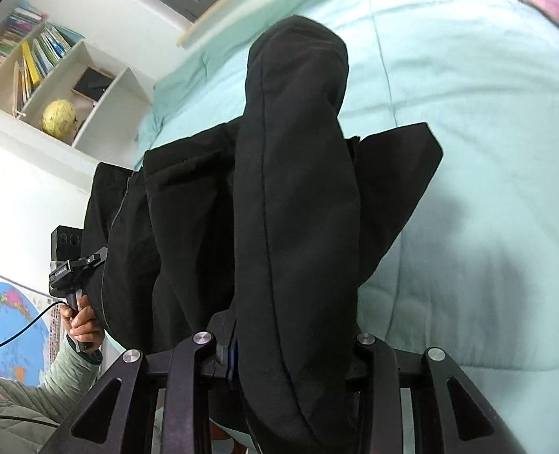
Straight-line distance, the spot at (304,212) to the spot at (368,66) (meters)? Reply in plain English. The vector from the spot at (304,212) to the spot at (368,66) has a length of 0.349 m.
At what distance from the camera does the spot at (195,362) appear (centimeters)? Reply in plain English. The camera sees the spot at (195,362) at a depth of 6.3 cm.
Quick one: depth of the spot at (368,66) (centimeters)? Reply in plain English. The distance from the camera to the spot at (368,66) is 29.1 cm.
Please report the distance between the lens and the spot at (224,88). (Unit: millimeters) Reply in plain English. Seen from the camera, the spot at (224,88) lies at a depth of 581 mm.
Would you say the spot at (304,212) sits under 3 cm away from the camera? No.
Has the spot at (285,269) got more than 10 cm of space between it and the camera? No.
